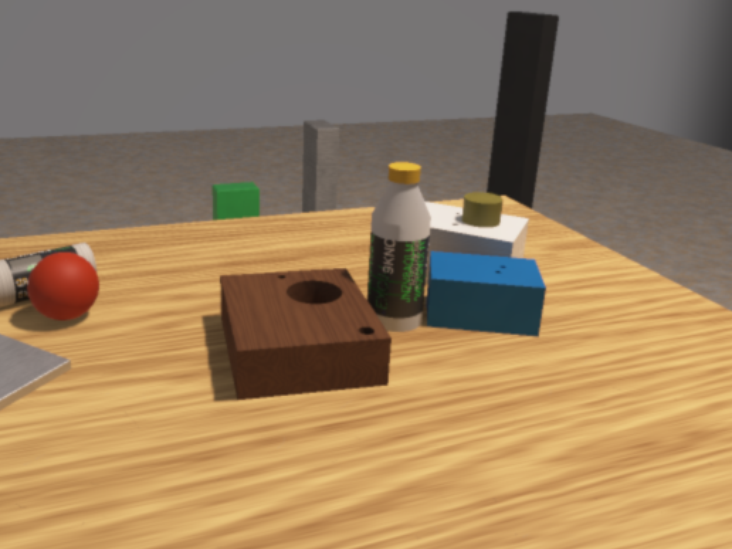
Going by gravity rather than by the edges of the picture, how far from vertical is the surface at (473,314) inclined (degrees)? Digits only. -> 0
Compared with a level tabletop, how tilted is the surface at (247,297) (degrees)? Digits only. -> 0
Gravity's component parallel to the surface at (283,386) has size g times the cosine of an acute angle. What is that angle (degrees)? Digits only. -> 0
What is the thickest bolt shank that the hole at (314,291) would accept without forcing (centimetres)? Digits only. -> 5.3
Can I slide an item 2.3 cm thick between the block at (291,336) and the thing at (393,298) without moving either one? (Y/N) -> N.
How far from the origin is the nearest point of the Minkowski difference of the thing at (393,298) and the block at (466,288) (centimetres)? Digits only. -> 0.5
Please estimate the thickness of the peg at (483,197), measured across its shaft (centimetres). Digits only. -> 4.3
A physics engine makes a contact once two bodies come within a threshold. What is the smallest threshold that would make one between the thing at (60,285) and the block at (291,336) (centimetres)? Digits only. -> 12.0
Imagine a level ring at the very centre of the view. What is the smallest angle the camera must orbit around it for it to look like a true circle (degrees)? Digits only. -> 67
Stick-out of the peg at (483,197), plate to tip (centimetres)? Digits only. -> 2.8
